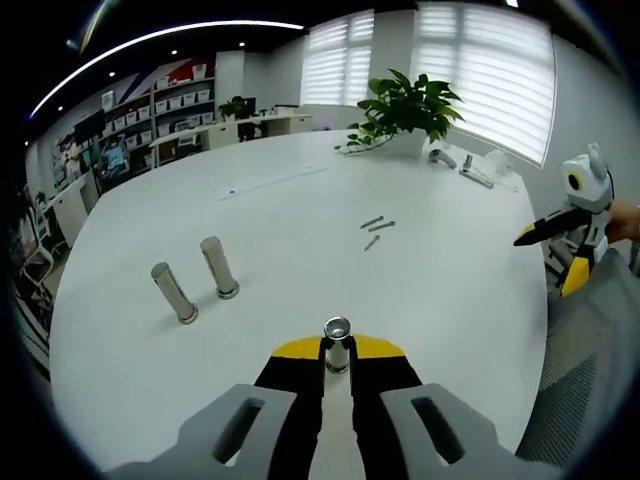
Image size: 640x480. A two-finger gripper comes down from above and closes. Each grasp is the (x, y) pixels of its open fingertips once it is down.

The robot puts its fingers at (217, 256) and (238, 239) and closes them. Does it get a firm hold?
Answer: No

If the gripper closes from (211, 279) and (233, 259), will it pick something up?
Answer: Yes

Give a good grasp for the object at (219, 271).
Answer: [[200, 275], [237, 260]]

